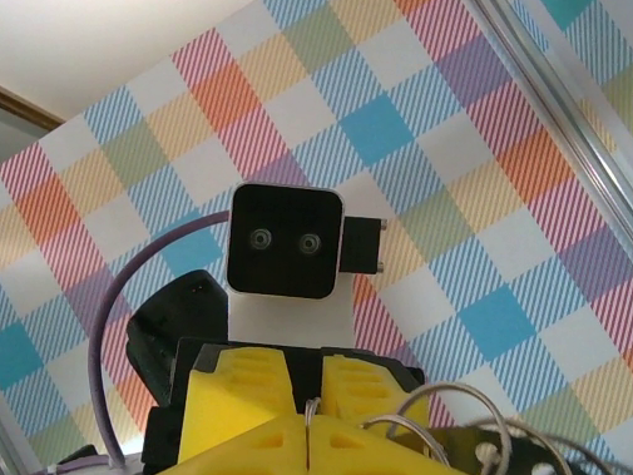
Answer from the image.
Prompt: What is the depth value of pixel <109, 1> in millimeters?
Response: 1957 millimeters

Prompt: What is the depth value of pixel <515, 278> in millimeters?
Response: 752 millimeters

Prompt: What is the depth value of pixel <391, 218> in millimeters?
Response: 768 millimeters

